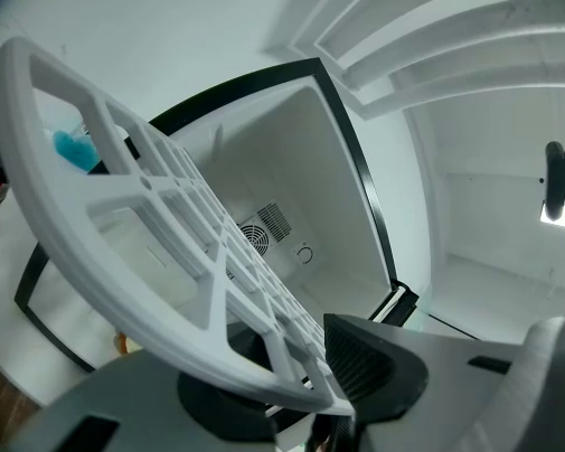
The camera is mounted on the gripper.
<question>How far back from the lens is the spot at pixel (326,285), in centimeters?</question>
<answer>37.4 cm</answer>
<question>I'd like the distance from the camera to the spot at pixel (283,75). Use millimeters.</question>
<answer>134 mm</answer>
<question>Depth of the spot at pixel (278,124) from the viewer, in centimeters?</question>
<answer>22.7 cm</answer>
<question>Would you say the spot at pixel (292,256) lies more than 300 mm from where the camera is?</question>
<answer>yes</answer>
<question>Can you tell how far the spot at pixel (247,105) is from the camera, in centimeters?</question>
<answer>13.5 cm</answer>
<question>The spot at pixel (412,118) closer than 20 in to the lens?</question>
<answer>no</answer>
